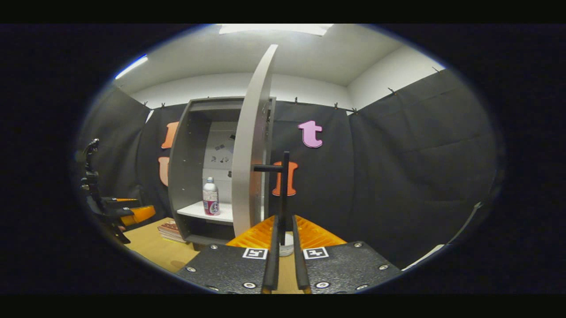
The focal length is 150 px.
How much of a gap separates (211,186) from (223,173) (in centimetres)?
13.2

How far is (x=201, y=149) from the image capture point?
12.82 inches

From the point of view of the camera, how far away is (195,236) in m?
0.240

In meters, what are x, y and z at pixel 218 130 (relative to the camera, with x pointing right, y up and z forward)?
(-0.185, 0.101, 0.359)

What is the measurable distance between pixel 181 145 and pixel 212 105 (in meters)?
0.117

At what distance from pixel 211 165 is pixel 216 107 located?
0.581 ft

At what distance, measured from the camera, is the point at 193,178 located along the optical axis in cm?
29.0

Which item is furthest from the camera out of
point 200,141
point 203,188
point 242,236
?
point 200,141

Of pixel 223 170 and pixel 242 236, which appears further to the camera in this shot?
pixel 223 170

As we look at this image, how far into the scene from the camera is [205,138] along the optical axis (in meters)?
0.339

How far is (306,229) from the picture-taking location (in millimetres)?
102

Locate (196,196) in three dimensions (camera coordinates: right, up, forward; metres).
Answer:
(-0.221, -0.099, 0.299)

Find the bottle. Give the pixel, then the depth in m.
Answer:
(211, 198), 0.215 m

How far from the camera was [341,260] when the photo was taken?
0.157 feet

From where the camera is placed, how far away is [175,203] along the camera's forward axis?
0.206 meters

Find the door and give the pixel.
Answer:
(250, 155)

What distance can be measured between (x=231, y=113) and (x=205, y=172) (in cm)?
19.1

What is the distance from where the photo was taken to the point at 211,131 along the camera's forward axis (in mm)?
355

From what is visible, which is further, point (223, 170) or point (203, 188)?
point (223, 170)
